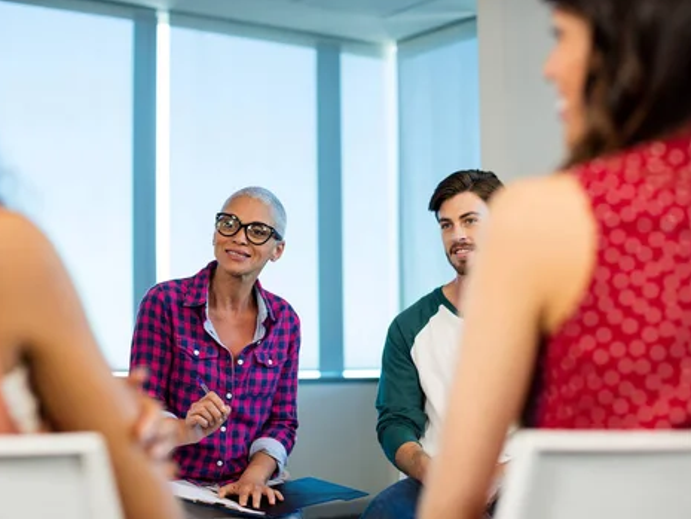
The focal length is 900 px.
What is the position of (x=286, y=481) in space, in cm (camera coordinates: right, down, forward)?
(-18, 67, 273)

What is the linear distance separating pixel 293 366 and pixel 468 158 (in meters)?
2.53

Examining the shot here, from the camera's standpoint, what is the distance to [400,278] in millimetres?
5487

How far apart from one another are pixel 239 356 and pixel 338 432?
2.39 meters

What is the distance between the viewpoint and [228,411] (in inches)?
93.8

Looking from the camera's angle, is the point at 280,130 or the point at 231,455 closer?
the point at 231,455

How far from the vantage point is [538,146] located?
3603 mm

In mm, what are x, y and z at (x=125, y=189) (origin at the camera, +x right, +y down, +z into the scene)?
(-1150, -365, 4682)

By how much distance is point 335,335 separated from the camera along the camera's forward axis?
5273 millimetres

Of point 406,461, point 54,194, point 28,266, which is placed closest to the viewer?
point 28,266

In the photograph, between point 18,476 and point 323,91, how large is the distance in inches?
186

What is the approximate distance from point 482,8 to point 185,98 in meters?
1.80

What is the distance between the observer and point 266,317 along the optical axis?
2.92 meters

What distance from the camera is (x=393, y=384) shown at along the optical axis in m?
2.78

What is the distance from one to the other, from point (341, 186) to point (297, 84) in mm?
652

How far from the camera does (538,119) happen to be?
3.62 metres

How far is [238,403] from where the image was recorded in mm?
2759

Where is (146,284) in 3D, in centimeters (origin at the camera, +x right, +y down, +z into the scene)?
(-104, 13, 467)

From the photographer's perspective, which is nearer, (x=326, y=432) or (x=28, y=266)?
(x=28, y=266)

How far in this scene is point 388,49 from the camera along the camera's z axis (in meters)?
5.66

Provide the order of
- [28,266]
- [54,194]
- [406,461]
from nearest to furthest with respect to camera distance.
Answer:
1. [28,266]
2. [406,461]
3. [54,194]

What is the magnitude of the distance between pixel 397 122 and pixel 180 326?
3154mm

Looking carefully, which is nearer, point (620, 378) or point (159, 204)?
point (620, 378)
